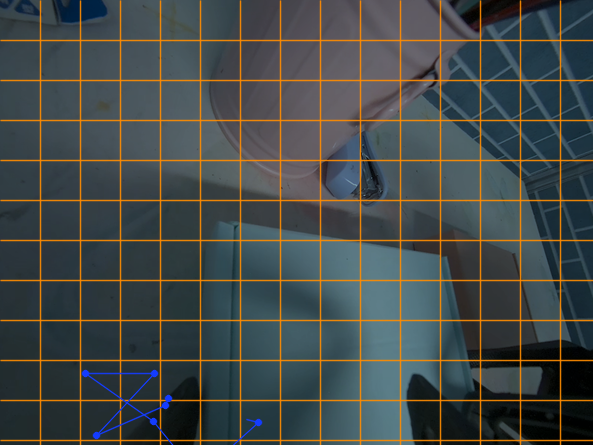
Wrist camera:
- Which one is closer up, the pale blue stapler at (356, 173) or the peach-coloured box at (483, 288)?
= pale blue stapler
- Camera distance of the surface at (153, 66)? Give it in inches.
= 6.0
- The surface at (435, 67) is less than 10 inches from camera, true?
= Yes.
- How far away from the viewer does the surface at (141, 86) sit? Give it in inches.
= 5.7
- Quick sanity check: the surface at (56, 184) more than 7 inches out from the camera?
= No.
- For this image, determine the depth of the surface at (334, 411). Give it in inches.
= 3.8
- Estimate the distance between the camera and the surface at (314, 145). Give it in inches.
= 5.9
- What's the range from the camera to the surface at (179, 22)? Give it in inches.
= 6.7
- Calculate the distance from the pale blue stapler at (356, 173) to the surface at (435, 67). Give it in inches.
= 3.2
